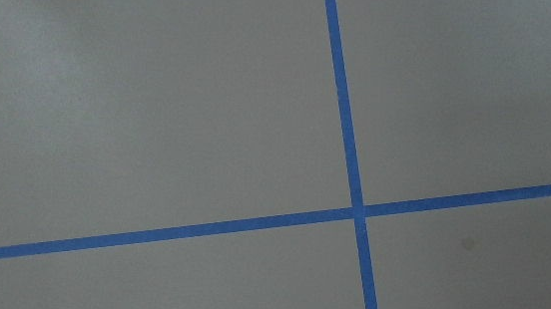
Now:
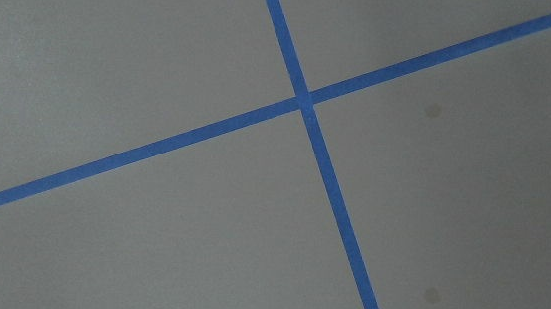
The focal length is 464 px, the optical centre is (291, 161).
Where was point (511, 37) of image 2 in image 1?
[546, 194]
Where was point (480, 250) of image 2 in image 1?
out of view
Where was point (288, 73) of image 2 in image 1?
[349, 186]
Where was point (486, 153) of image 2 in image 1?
[510, 291]
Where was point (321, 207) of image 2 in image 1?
out of view
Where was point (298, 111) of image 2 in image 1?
[352, 220]
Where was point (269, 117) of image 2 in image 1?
[325, 220]
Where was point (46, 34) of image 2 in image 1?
[153, 113]
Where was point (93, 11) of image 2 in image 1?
[196, 102]
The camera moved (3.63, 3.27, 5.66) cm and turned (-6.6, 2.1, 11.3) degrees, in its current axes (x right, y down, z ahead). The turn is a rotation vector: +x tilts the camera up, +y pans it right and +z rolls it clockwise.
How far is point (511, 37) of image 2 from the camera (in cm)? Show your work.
In image 1: (546, 194)
Lens distortion: small
Without the rotation = (546, 194) rotated by (6.6, -2.1, -11.3) degrees = (522, 92)
Parallax in y = 92 - 37 = 55 px
Pixels from centre = 92 - 161 = -69 px
Depth = (focal length · move down - pixels from centre · move ahead) / parallax = (464 · 3.27 - (-69) · 5.66) / 55 = (1517.28 - (-390.54)) / 55 = 1907.82 / 55 = 34.7 cm
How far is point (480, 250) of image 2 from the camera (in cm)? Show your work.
In image 1: out of view, so can't triangulate
Estimated depth ≈ 34.0 cm
